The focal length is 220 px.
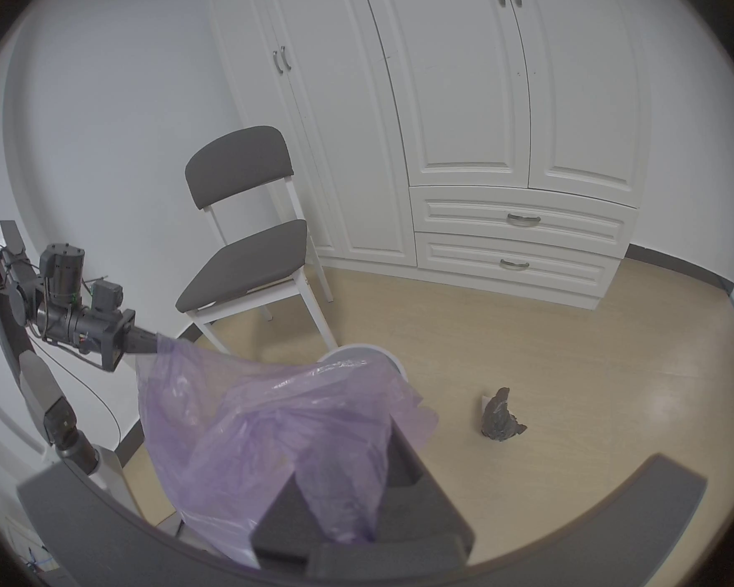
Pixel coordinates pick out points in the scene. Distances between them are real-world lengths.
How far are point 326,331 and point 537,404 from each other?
0.666 m

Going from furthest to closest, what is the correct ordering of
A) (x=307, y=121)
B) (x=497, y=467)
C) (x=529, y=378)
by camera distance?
(x=307, y=121), (x=529, y=378), (x=497, y=467)

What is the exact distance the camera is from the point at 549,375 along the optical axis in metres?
0.536

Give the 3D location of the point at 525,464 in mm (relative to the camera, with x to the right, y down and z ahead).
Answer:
(405, 430, 384)

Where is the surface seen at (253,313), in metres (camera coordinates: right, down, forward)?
(-0.620, 0.109, 1.094)

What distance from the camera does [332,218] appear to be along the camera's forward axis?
100.2 centimetres

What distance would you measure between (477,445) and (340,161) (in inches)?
41.48

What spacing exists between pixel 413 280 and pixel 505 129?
72.0cm

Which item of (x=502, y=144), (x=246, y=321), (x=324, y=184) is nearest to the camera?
(x=502, y=144)

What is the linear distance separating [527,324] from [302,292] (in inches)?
31.04

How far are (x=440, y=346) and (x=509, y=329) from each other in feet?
0.897

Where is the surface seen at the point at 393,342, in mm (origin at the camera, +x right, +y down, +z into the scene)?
(99, 179, 781)

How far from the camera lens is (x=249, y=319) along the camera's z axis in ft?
3.475

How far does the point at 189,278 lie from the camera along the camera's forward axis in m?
0.946

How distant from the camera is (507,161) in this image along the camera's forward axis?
0.519 m

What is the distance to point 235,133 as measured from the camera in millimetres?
537

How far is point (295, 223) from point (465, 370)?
74.2 centimetres

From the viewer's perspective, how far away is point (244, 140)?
55.2 cm

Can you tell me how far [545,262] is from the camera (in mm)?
645

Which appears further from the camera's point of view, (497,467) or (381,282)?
(381,282)

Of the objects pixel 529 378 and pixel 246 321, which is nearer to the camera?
pixel 529 378

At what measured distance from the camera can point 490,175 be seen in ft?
1.872

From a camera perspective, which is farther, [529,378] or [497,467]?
[529,378]
